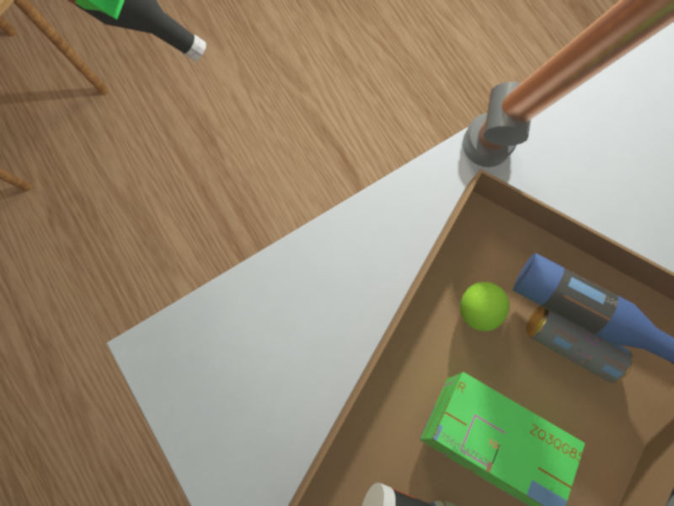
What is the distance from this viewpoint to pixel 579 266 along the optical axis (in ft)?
2.354

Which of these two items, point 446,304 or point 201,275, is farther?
point 201,275

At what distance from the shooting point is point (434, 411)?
0.657m

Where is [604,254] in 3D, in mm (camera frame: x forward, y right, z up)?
(693, 391, -2)

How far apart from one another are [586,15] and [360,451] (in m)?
1.590

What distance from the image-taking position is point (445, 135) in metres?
1.479

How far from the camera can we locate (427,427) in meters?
0.646

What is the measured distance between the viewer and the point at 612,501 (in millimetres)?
657

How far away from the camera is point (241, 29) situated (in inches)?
60.92

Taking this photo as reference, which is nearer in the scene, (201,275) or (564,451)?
(564,451)

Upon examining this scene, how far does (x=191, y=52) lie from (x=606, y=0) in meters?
1.533

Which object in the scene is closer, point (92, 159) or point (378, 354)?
point (378, 354)

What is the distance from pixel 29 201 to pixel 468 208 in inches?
52.80

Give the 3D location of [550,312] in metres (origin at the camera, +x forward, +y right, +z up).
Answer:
(0.655, 0.295, -0.082)

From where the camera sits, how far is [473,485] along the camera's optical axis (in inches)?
26.02

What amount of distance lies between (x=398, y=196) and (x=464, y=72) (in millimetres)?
969

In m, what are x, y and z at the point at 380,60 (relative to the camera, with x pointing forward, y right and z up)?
(1.527, 0.140, 0.620)

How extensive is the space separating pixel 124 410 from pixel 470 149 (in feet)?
3.833

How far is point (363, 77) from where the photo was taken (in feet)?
4.974

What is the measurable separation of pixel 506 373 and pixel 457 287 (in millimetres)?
141

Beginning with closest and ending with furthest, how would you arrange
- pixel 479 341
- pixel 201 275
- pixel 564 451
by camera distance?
pixel 564 451
pixel 479 341
pixel 201 275

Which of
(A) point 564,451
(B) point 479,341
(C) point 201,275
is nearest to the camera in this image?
(A) point 564,451

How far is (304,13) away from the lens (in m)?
1.558
